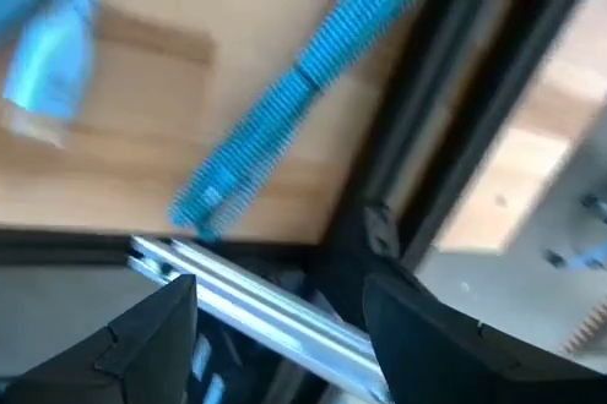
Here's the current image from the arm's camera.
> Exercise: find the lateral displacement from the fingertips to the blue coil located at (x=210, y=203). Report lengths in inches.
left by 1.2 in
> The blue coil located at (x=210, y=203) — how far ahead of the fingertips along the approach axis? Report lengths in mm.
104 mm
